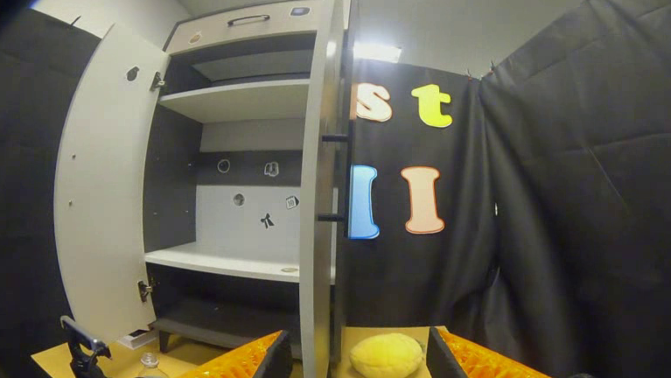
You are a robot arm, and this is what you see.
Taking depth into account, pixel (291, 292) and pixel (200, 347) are 0.349 m apart.
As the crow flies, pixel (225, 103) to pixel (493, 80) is 1.179 m.
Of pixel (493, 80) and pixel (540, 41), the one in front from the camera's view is pixel (540, 41).
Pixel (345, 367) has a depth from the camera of 0.602 m.
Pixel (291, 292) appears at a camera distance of 0.758 m.
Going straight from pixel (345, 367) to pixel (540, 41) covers 1.433 m.
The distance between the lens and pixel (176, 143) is 0.739 m.
